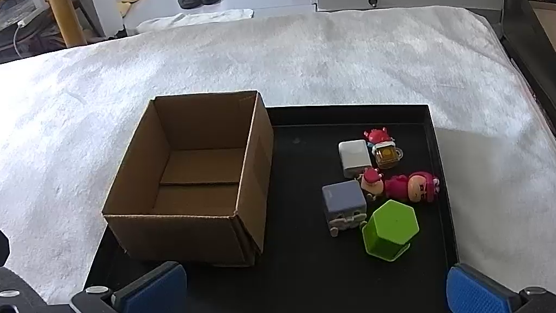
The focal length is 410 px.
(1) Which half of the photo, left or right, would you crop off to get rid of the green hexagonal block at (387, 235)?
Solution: right
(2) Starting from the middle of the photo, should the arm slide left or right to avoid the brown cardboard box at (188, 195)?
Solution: right
